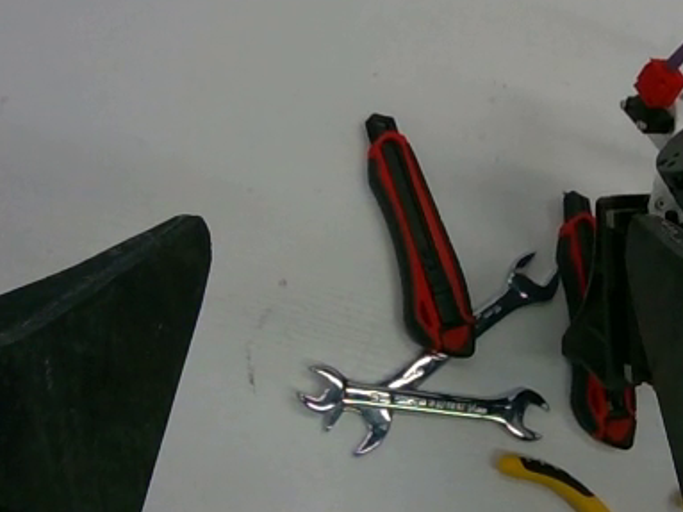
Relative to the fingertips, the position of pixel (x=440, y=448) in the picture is lower.
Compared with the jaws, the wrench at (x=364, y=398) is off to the left.
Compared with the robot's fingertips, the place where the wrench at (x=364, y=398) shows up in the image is lower.
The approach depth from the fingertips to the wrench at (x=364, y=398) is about 5.8cm.
